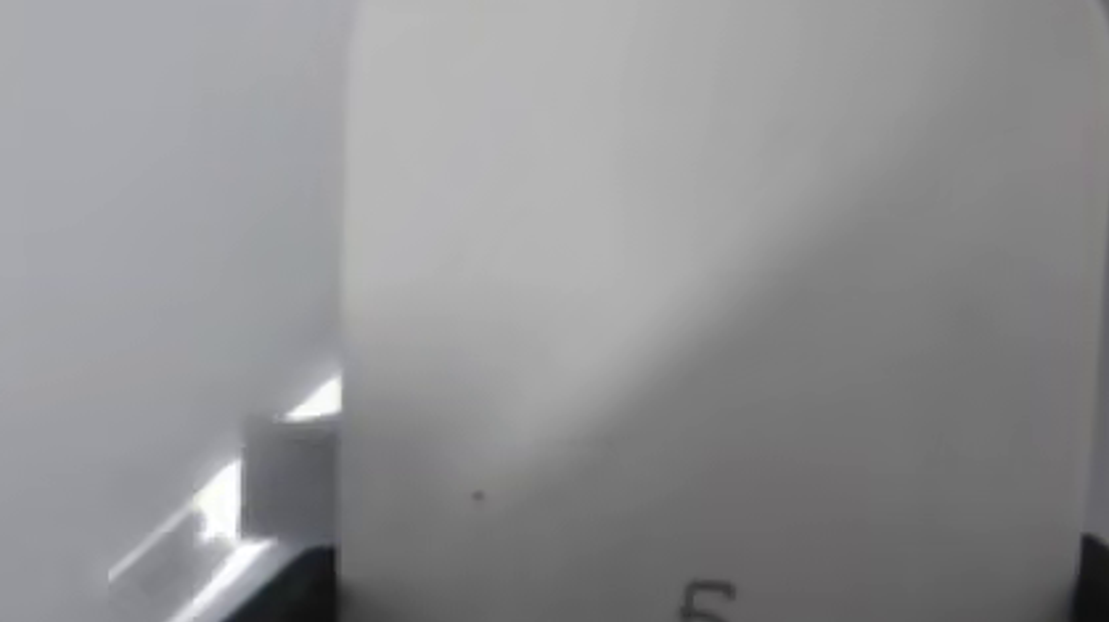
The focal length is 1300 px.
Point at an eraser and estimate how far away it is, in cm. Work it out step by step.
Position in the image: (715, 379)
Edges: (341, 455), (1085, 468)
Apparent span = √((1085 - 341)² + (468 - 455)²) = 744 px
Physical span ≈ 6.0 cm
Distance from the camera = focal length × physical span / apparent span = 1300 × 6.0 / 744 = 10.5 cm
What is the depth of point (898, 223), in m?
0.103
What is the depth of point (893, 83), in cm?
10.2
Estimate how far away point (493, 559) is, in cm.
10.4
